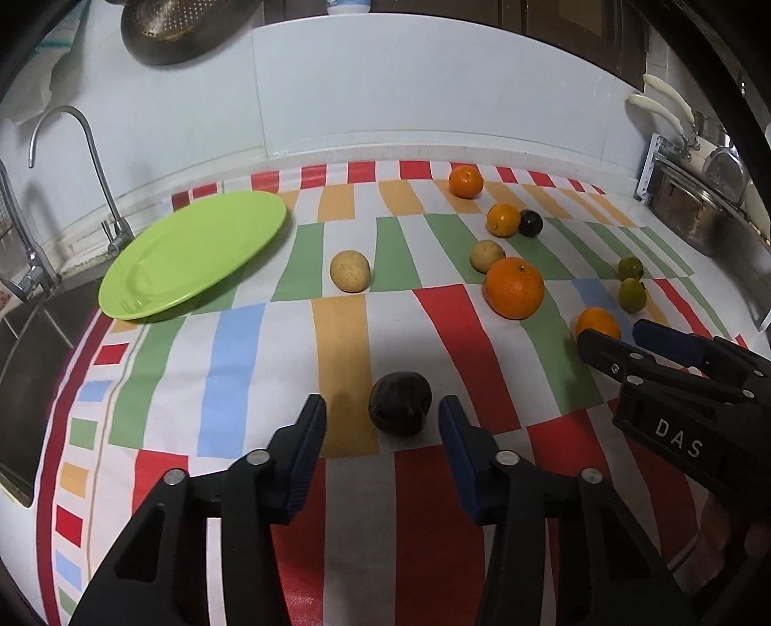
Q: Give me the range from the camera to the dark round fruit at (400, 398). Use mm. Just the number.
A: 122
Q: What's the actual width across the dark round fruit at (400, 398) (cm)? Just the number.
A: 2.6
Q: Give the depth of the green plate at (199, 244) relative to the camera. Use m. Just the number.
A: 0.257
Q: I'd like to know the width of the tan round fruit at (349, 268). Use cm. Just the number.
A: 2.7
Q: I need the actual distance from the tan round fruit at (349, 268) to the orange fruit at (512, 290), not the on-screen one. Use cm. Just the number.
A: 10.4
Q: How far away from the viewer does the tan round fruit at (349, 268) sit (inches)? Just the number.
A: 7.5
